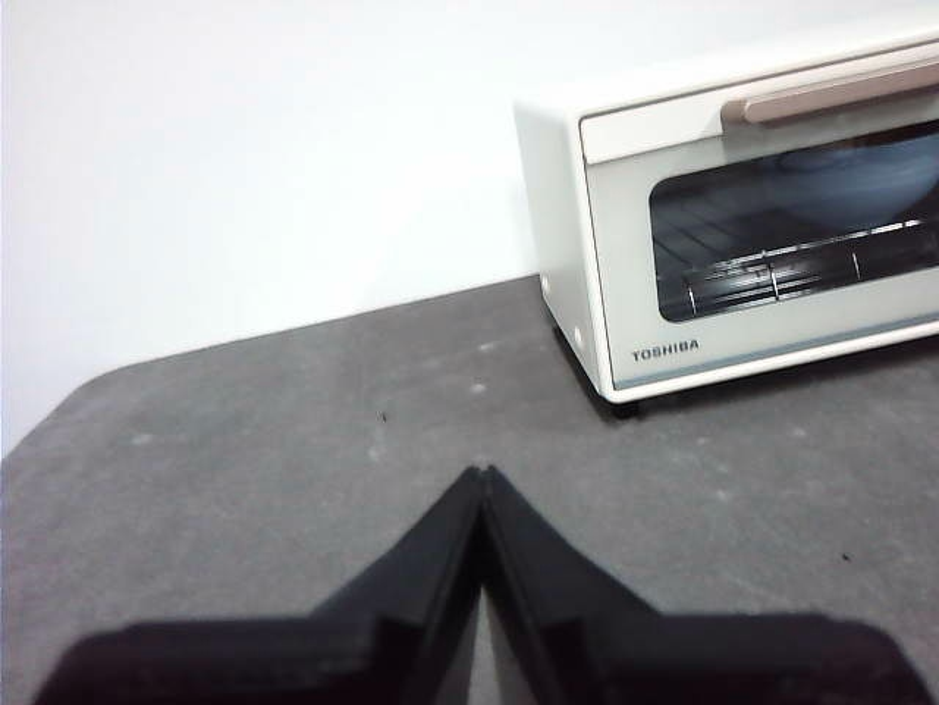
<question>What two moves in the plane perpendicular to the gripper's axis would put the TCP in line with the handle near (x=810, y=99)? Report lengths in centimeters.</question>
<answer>16.1 cm right, 7.3 cm up</answer>
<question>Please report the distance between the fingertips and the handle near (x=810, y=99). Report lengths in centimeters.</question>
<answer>30.3 cm</answer>
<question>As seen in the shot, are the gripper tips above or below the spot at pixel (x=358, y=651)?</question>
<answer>above</answer>
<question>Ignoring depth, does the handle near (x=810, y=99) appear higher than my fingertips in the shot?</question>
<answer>yes</answer>
